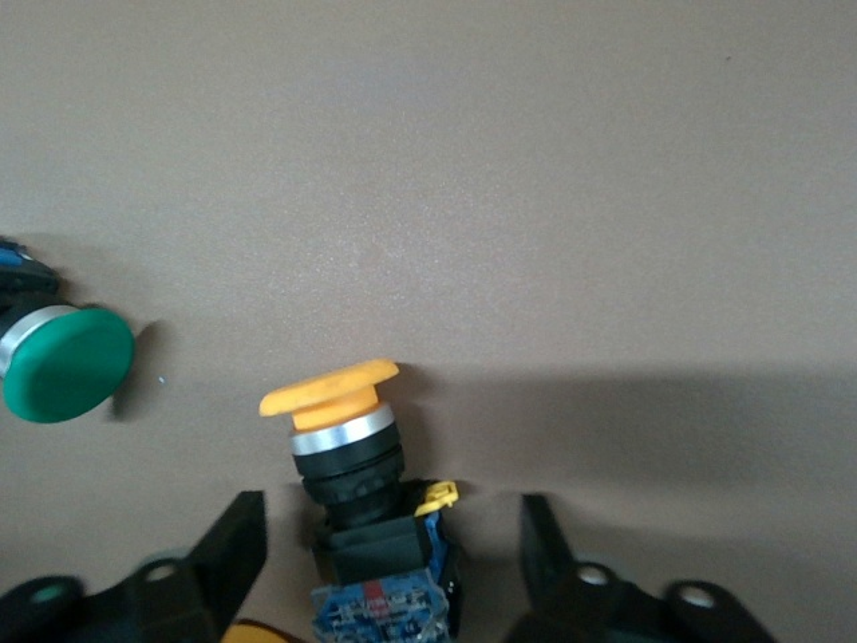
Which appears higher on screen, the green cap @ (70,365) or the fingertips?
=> the green cap @ (70,365)
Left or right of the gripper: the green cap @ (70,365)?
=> left
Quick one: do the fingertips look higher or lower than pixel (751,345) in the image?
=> lower
